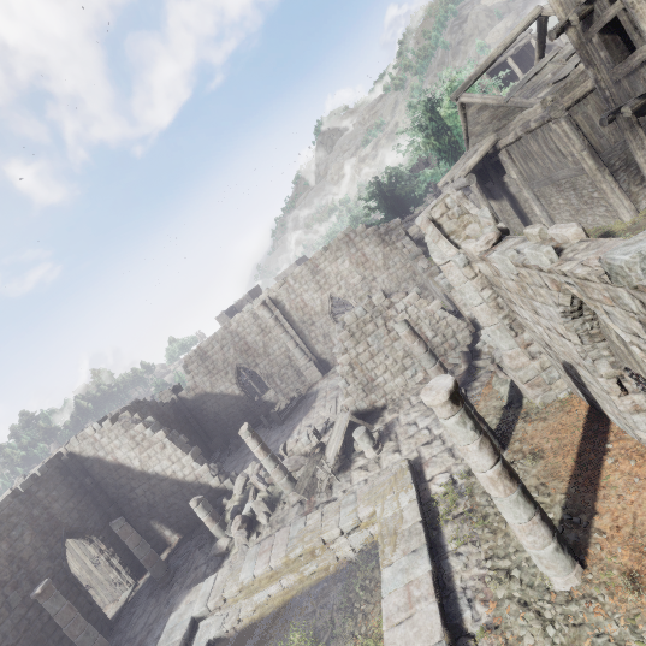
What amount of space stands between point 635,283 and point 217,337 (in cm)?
2478

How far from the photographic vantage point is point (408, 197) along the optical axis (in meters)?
51.8

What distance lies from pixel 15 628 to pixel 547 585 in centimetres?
1690

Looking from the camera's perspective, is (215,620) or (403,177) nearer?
(215,620)

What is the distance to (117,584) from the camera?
17596mm

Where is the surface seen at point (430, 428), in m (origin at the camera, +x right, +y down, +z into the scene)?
(3.47, 3.44, 13.19)

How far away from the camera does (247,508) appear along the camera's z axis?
15.4m

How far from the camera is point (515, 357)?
33.9 ft

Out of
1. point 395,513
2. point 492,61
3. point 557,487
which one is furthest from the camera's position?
point 492,61

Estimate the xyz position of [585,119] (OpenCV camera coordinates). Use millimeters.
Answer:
(9690, -7598, 14537)

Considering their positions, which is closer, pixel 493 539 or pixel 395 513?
pixel 493 539

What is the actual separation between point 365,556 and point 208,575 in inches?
286

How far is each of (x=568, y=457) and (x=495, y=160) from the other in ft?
55.2

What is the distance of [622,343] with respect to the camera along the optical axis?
20.4 feet

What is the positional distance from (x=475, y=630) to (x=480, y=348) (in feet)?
29.6

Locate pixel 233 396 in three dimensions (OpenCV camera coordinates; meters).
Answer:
(-6.46, 5.18, 27.57)

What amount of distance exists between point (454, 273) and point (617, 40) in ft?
24.4

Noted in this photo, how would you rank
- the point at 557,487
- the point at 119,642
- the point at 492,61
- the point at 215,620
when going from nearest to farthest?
the point at 557,487, the point at 215,620, the point at 119,642, the point at 492,61

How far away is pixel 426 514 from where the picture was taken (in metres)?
10.1

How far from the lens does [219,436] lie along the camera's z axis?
2830cm

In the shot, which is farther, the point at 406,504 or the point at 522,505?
the point at 406,504

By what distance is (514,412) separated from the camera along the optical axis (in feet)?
36.3

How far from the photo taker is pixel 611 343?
656 centimetres
